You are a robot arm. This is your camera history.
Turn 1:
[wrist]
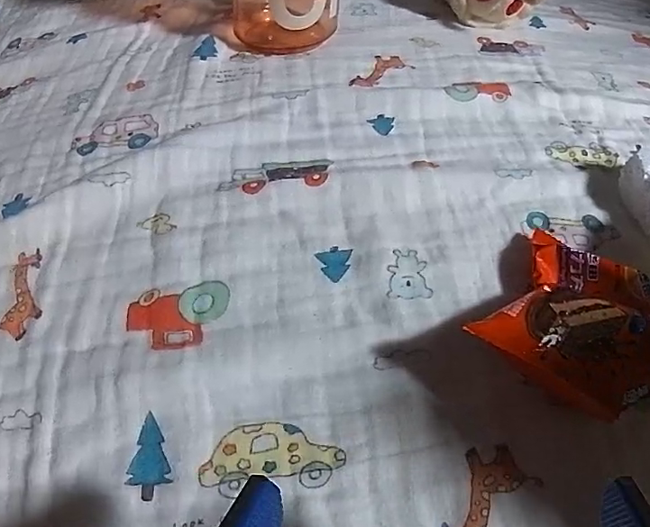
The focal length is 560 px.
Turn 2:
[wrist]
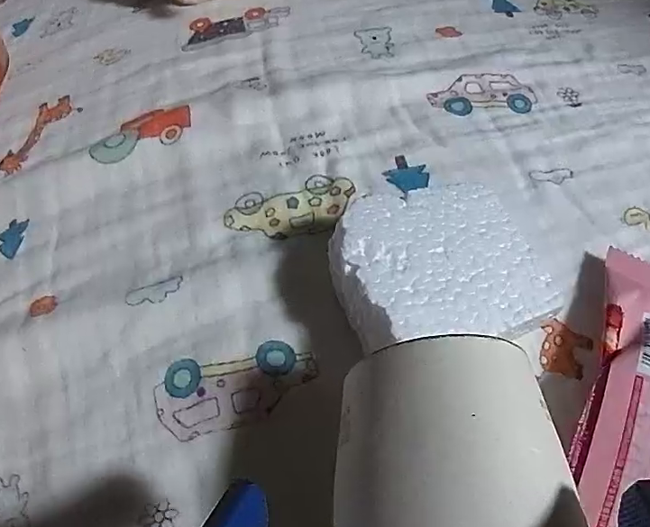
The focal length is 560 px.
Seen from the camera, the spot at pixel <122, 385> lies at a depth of 17 cm.
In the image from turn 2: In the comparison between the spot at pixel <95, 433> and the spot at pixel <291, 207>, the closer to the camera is the spot at pixel <95, 433>.
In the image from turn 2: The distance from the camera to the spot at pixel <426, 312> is 16 cm.
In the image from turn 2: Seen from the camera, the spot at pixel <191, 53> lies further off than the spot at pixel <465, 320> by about 11 cm.
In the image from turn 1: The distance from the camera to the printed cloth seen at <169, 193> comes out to 27 cm.
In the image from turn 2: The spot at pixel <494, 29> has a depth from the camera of 28 cm.
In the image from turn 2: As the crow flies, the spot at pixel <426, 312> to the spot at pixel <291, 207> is 8 cm.
